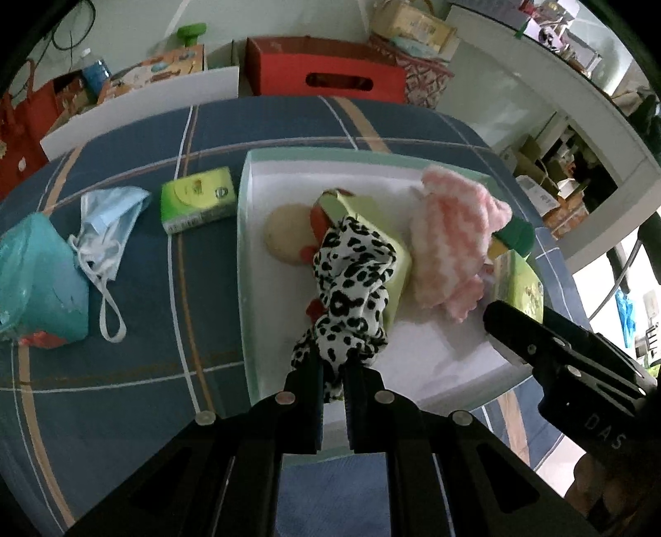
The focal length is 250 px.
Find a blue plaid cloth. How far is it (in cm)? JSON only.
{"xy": [124, 393], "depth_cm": 12.1}
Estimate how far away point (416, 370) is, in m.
0.17
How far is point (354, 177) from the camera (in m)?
0.23
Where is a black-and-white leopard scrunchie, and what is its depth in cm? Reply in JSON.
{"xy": [351, 298], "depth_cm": 10.5}
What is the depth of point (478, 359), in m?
0.18
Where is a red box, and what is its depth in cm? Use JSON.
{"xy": [322, 74], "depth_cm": 36.8}
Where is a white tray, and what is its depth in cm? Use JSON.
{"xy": [285, 194], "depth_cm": 20.8}
